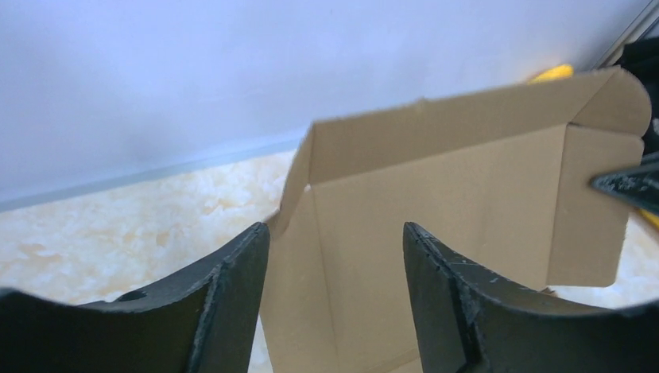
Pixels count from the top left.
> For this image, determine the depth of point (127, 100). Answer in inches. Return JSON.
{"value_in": 15.3}
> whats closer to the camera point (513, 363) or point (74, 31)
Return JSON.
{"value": "point (513, 363)"}
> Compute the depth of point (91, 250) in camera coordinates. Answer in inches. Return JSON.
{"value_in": 15.4}
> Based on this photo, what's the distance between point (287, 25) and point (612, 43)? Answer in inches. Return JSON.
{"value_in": 27.6}
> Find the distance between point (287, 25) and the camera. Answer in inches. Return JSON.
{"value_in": 15.3}
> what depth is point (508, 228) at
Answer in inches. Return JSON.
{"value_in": 12.5}
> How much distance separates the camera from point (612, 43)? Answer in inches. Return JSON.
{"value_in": 27.0}
